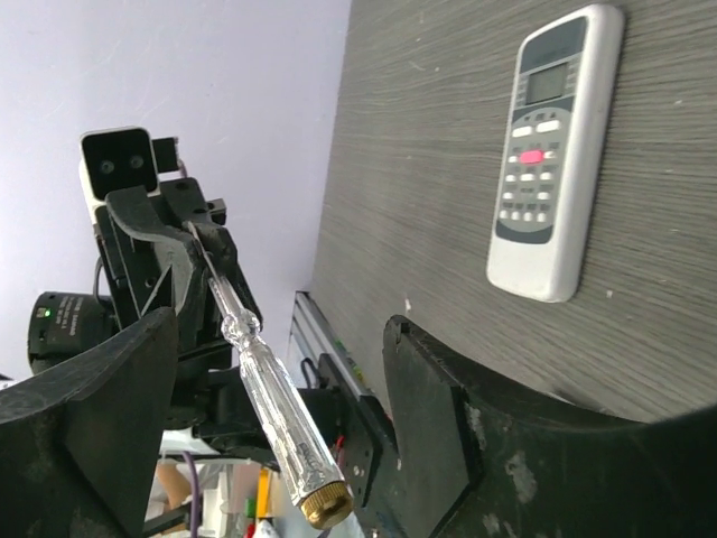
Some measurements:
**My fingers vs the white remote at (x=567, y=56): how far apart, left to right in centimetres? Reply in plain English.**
The sideways correction needed to align the end effector with the white remote at (x=567, y=56) is 12.9 cm to the right.

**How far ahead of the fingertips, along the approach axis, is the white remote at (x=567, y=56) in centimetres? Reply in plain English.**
In the pointing direction, the distance still to close between the jaws and the white remote at (x=567, y=56) is 13.2 cm.

